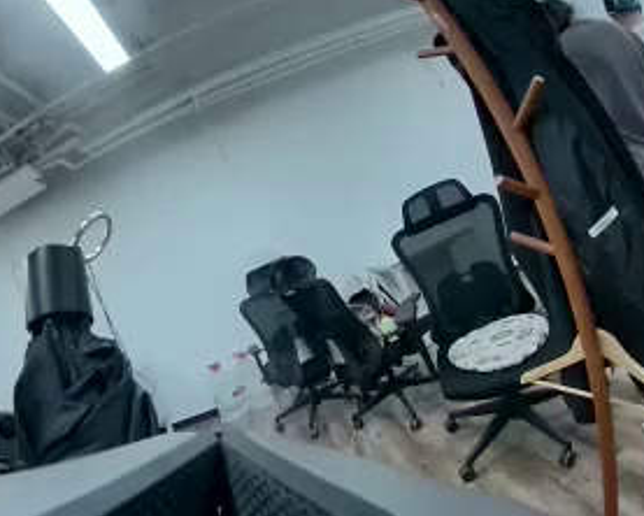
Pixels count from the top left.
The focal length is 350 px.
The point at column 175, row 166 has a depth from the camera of 321 cm.
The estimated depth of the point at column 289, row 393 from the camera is 292 cm.
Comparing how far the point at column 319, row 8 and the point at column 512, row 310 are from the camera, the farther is the point at column 319, row 8.
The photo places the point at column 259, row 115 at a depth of 334 cm.
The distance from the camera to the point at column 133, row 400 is 15 cm.
